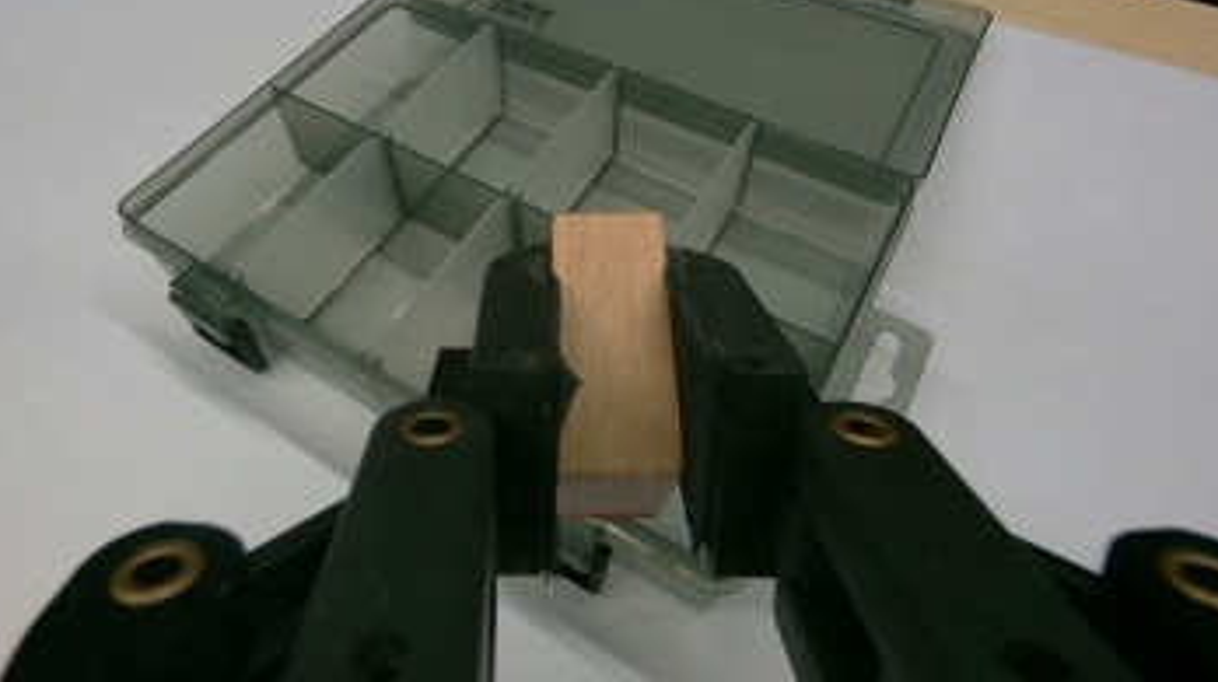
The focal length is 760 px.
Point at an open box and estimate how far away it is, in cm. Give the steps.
Pixel: (379, 218)
Endpoints: (168, 161), (934, 143)
Span in pixels = sqrt((934 - 168)**2 + (161 - 143)**2) = 766 px
True span ~ 25.6 cm
Distance from the camera = focal length * true span / span in pixels = 760 * 25.6 / 766 = 25.4 cm
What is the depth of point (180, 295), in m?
0.213
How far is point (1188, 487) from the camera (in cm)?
20.3
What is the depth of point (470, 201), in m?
0.231
